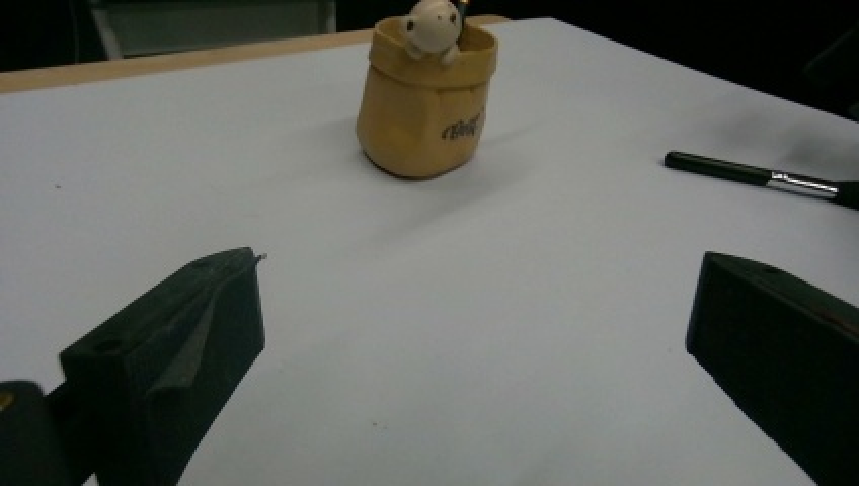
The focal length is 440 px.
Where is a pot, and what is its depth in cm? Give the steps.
Location: (426, 108)
Endpoints: (365, 87), (484, 109)
Apparent size = √((484 − 365)² + (109 − 87)²) = 121 px
True size ≈ 7.4 cm
Distance = focal length × true size / apparent size = 440 × 7.4 / 121 = 26.9 cm
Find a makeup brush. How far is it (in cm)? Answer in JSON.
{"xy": [756, 175], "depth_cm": 32.1}
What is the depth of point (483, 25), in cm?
62.0
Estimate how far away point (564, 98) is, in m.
0.415
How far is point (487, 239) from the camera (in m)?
0.243
